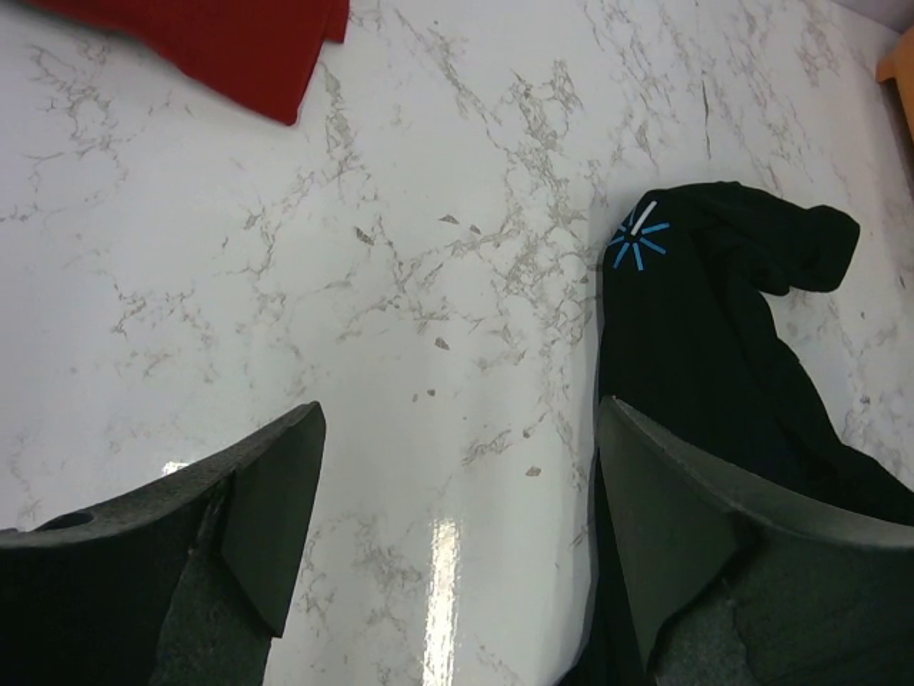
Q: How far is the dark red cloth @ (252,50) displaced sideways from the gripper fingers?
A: 0.134m left.
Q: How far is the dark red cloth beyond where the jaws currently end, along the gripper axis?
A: I'd say 0.290m.
